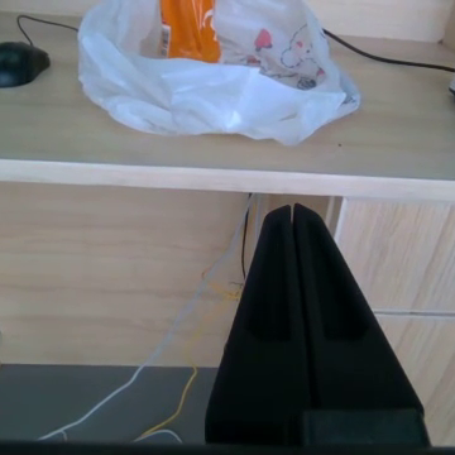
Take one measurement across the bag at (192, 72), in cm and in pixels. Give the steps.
Actual span ≈ 24.1 cm
Endpoints: (80, 72), (343, 72)
Span in the image = 343 - 80 = 263 px
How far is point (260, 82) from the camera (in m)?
0.26
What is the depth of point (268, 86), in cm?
26.1
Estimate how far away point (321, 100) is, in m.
0.27
